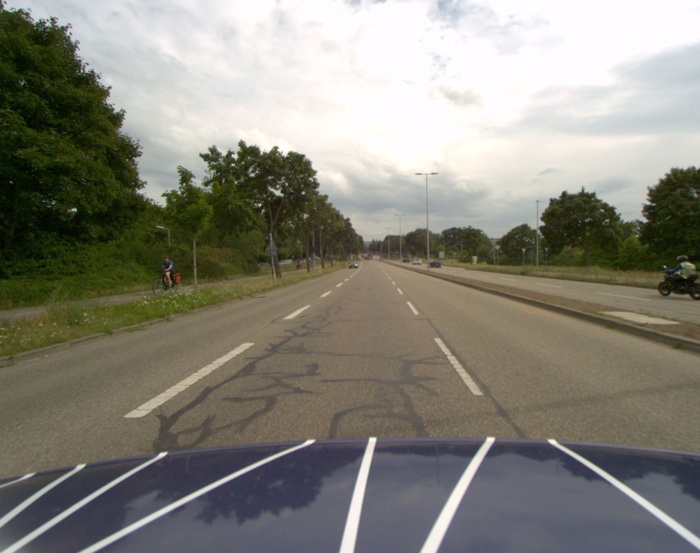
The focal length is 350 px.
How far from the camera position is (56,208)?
13.3 metres

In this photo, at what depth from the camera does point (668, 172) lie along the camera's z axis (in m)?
37.0

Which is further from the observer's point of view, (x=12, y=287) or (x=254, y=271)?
(x=254, y=271)

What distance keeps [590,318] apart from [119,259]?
22235 mm

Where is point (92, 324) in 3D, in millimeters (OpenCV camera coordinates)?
(-6648, 1238, 9654)

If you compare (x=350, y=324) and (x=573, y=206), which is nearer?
(x=350, y=324)

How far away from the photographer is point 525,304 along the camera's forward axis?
35.4 feet

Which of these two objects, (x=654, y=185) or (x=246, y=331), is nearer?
(x=246, y=331)

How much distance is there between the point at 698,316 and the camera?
8.96 metres

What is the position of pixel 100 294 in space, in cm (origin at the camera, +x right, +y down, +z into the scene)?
(-1122, 78, 1673)

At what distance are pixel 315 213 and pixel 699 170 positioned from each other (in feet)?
138

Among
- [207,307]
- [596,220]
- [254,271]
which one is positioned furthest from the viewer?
[596,220]

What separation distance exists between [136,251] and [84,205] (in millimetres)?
7567

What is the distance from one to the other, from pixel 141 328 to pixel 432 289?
43.7 feet

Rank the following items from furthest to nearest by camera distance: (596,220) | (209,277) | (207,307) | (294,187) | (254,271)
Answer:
(596,220) → (254,271) → (209,277) → (294,187) → (207,307)

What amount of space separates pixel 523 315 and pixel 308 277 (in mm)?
22882

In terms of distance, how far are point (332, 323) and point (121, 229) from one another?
15.6m

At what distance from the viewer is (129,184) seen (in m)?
19.2

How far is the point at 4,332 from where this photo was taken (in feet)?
28.2

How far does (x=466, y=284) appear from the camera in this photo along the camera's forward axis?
1861 centimetres

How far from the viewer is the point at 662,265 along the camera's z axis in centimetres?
6200

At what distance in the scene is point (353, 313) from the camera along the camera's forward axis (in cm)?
1128

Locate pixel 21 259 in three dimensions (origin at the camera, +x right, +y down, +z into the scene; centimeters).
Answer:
(-1307, -70, 1493)
